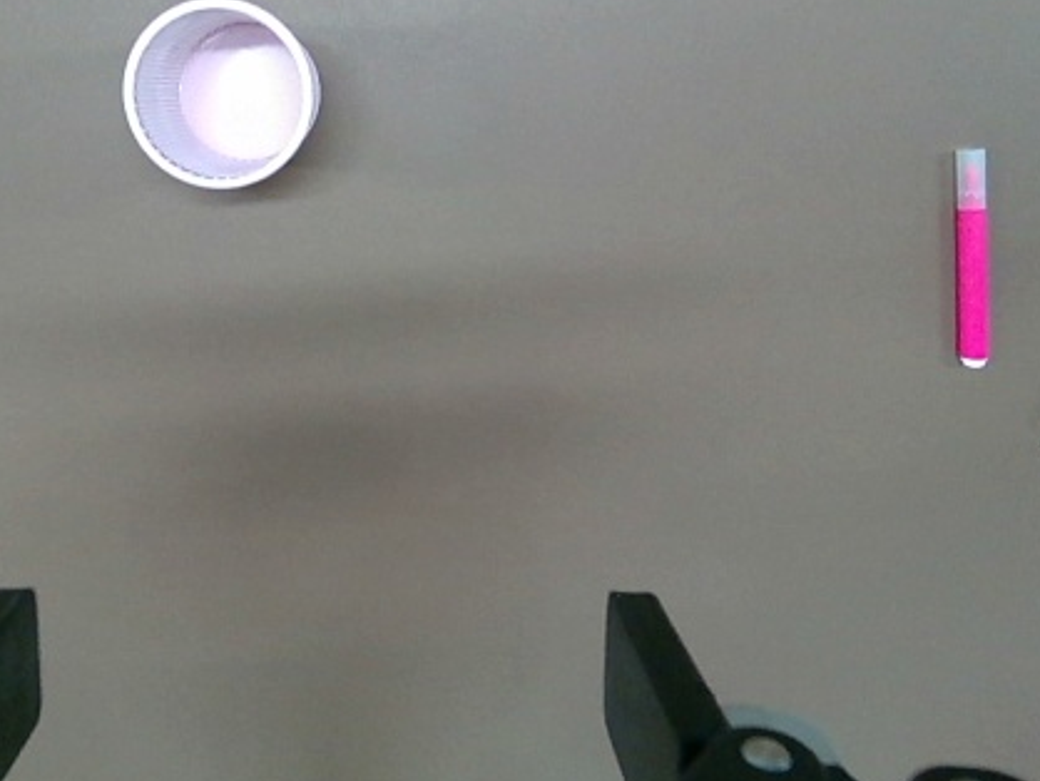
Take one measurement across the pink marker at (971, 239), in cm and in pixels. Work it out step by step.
Physical size ≈ 13.0 cm
Opposite edges: (969, 150), (975, 366)
Size in the image = √((975 - 969)² + (366 - 150)²) = 216 px
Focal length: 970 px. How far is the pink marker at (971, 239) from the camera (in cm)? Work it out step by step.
Distance from the camera = focal length × physical size / size in the image = 970 × 13.0 / 216 = 58.4 cm
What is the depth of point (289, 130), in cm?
54.8
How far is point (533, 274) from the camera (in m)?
0.571
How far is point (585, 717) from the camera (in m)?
0.618
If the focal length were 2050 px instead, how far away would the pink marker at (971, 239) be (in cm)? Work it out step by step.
Distance from the camera = focal length × physical size / size in the image = 2050 × 13.0 / 216 = 123.4 cm
